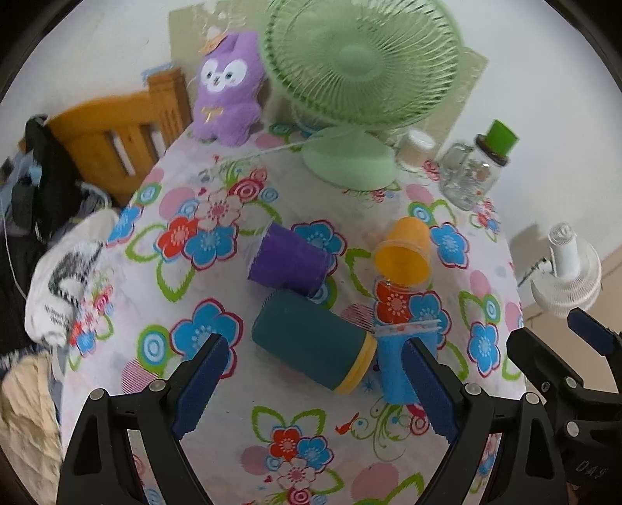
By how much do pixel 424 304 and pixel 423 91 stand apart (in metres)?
0.262

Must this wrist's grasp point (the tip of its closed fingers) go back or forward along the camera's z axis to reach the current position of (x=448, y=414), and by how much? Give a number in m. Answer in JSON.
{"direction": "back", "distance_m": 0.068}

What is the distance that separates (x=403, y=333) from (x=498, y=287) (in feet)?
0.898

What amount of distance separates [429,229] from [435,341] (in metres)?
0.208

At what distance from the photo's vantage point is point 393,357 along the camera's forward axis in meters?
0.204

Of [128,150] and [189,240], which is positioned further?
[128,150]

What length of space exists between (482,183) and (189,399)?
47.3cm

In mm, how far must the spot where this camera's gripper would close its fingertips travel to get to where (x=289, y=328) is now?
83

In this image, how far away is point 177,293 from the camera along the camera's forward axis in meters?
0.257

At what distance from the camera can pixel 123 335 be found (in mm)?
220

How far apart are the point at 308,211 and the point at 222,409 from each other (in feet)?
0.911

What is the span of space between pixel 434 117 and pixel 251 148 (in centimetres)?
37.3

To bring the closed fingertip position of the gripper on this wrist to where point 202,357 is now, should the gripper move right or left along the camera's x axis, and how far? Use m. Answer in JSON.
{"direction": "left", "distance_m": 0.047}

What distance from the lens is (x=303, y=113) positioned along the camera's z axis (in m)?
0.413

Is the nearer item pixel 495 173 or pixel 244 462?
pixel 244 462

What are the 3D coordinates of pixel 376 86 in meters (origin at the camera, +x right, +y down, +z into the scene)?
(0.063, -0.185, 0.182)

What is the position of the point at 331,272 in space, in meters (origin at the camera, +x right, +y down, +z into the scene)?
(0.023, 0.003, 0.296)

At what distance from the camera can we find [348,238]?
32.3 centimetres

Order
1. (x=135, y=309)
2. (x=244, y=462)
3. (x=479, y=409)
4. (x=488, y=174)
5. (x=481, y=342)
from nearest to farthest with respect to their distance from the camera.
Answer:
(x=479, y=409) < (x=244, y=462) < (x=135, y=309) < (x=481, y=342) < (x=488, y=174)

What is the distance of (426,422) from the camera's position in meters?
0.223

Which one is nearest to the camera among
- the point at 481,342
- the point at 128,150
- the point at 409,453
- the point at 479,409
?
the point at 479,409

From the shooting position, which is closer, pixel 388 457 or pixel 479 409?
pixel 479 409

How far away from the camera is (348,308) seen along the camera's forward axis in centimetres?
27.8

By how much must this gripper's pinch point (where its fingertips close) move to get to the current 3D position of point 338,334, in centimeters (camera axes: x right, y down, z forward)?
(2.2, 2.3, 7.8)

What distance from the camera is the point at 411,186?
1.300 ft

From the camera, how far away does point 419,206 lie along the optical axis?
37.5 centimetres

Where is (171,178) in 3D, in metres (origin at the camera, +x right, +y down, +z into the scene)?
(-0.243, -0.156, 0.335)
